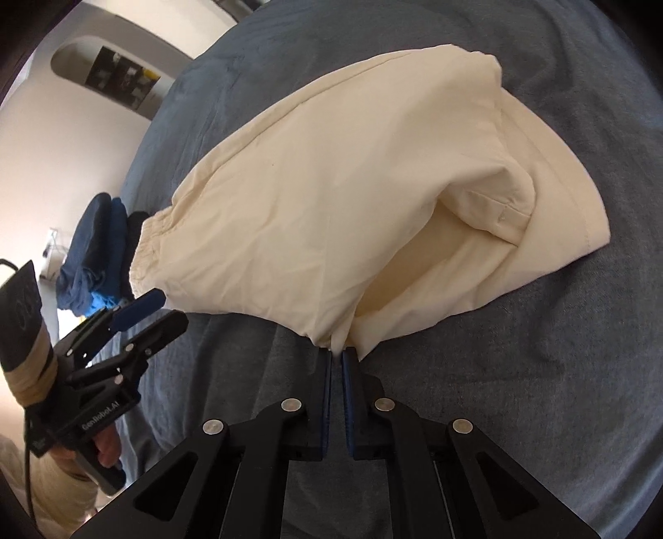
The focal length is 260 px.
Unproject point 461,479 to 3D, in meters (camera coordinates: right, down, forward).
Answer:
(0.034, 0.052, 0.047)

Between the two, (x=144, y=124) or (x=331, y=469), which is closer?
(x=331, y=469)

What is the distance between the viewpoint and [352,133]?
14.2 centimetres

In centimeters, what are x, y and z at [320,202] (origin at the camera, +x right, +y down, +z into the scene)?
(-0.8, -4.8, 14.1)

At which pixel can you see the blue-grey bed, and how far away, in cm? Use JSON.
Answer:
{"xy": [539, 373], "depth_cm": 8.1}

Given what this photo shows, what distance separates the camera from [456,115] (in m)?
0.109

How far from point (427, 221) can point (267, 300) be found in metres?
0.097

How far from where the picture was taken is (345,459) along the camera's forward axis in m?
0.115

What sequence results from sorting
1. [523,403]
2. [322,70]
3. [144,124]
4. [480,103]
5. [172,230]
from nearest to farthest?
[523,403]
[480,103]
[322,70]
[172,230]
[144,124]

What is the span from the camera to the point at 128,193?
0.576 meters

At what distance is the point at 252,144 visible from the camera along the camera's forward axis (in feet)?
0.667

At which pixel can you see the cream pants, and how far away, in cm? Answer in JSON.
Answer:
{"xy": [332, 183], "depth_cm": 14.0}

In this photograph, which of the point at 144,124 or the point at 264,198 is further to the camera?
the point at 144,124

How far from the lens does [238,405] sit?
159mm

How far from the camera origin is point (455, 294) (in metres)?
0.100

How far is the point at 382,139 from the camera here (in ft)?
0.409

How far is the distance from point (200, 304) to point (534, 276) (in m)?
0.217

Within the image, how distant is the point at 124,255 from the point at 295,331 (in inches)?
15.52

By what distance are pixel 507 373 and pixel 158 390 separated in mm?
332
